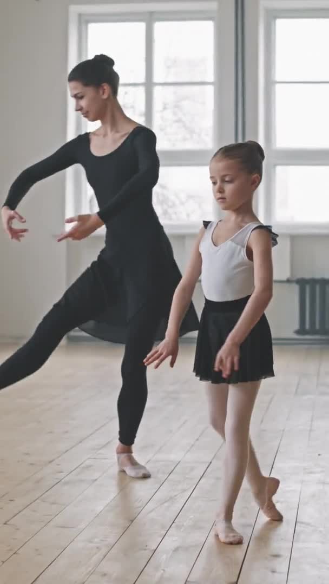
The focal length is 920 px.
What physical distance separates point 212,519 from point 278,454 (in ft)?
2.91

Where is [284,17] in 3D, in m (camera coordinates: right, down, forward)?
(0.97, -2.23, 7.45)

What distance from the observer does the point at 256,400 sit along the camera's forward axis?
4453mm

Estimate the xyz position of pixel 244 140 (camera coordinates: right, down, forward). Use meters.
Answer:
(0.62, -1.19, 7.17)

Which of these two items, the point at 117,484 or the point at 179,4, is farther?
the point at 179,4

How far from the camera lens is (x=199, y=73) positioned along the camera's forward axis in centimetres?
754

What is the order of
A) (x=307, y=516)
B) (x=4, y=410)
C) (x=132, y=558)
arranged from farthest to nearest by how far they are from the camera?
(x=4, y=410)
(x=307, y=516)
(x=132, y=558)

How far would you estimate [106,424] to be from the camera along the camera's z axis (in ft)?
12.5

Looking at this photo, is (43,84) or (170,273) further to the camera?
(43,84)

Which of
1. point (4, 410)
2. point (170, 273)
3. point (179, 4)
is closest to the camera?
point (170, 273)

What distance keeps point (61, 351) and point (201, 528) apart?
15.3 ft

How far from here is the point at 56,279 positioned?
7.39 metres

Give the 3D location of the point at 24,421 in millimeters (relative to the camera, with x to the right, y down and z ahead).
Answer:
(-592, 549, 3881)

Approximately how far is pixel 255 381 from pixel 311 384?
3082 millimetres

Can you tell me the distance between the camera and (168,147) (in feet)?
24.8

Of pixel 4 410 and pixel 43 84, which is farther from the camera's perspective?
pixel 43 84

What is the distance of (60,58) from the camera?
734 cm

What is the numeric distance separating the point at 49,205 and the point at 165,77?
143cm

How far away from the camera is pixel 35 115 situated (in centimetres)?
736

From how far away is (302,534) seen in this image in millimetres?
2256

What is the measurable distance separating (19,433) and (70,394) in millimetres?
1083

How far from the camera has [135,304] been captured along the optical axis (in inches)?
113

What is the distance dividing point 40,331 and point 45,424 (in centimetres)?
107
